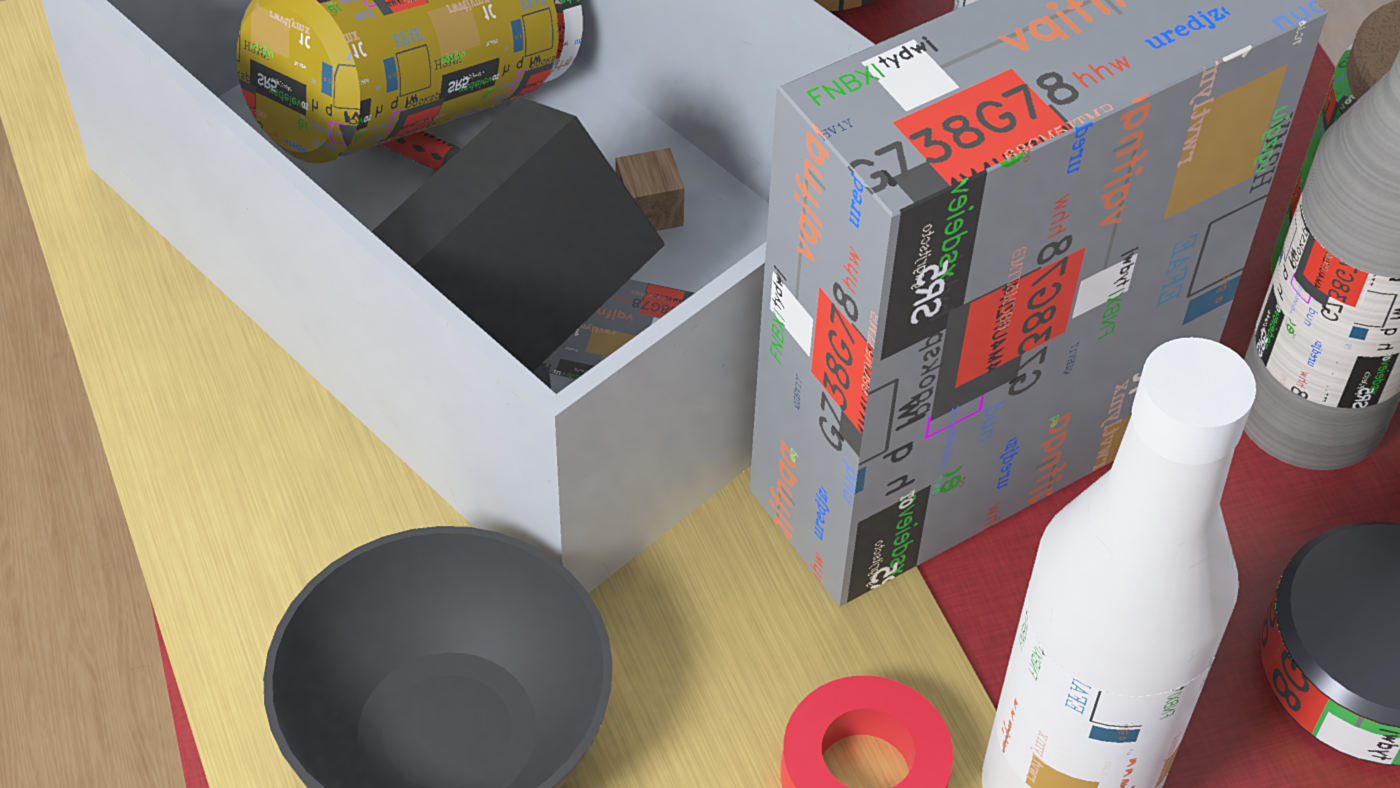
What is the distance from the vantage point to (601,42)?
96.9 cm

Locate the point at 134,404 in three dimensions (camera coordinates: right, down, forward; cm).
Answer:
(-22.0, 0.4, 87.5)

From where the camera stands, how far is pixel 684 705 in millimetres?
800

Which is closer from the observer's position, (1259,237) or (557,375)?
(557,375)

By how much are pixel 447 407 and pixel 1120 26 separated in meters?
0.267

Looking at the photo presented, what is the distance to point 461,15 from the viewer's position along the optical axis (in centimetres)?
89.1

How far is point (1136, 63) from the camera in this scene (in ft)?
2.273

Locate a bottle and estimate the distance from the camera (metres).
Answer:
[1129,591], 0.645 metres

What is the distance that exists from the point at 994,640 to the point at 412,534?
0.704ft

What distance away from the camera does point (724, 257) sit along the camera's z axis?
3.026ft

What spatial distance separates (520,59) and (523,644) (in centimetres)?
25.6

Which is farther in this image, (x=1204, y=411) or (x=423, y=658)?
(x=423, y=658)

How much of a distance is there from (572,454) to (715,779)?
127 mm

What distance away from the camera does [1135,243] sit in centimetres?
74.9

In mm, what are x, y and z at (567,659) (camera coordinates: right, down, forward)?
(-46, 93, 787)

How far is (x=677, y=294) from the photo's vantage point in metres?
0.909

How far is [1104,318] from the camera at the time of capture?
0.776 m

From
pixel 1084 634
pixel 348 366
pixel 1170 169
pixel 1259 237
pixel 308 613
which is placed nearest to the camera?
pixel 1084 634
